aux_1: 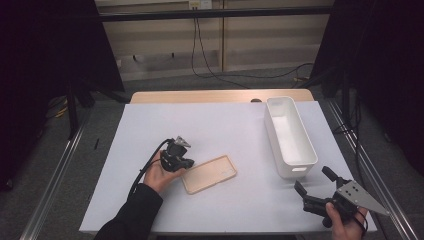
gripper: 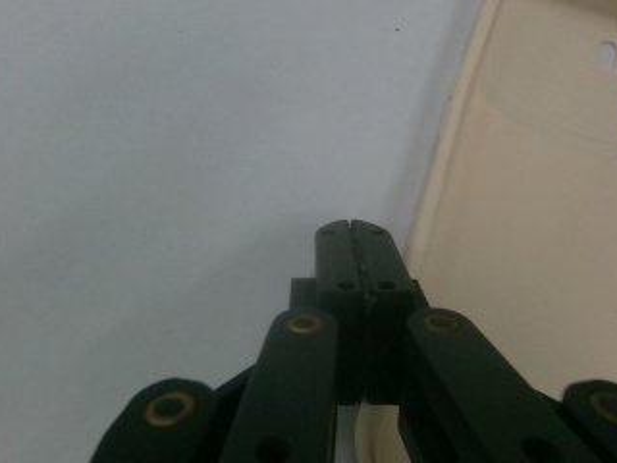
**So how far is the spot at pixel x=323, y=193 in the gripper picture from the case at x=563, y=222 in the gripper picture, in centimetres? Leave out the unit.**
7.2

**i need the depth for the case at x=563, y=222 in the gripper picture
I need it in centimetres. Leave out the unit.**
12.4

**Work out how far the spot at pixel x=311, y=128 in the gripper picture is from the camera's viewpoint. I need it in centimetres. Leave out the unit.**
12.9

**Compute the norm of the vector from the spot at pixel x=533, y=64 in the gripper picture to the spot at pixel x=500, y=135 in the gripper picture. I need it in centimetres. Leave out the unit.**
3.2

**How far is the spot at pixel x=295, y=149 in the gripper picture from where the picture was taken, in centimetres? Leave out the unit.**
12.6

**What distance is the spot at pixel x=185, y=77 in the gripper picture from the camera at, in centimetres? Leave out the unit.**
13.1

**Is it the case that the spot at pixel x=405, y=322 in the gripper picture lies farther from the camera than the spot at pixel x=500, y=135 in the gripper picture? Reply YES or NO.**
NO

